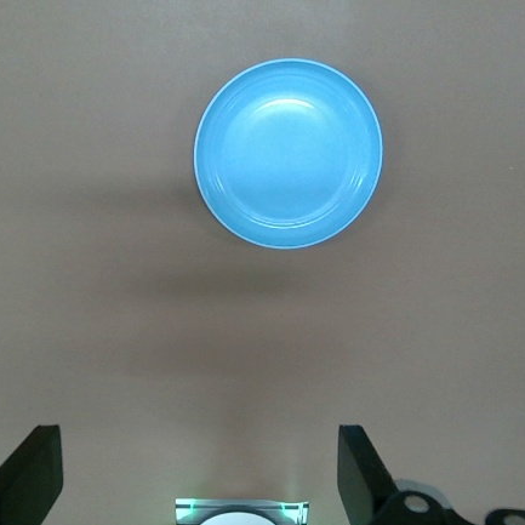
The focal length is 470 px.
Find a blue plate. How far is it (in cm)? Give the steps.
Pixel: (290, 142)
Edge pixels: (194, 153), (381, 153)
Span in the image = 381 - 194 = 187 px
True span: about 19.6 cm
Distance from the camera = focal length * true span / span in the image = 470 * 19.6 / 187 = 49.3 cm
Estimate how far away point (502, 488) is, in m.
0.672
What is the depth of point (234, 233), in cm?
51.7
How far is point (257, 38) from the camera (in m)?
0.474
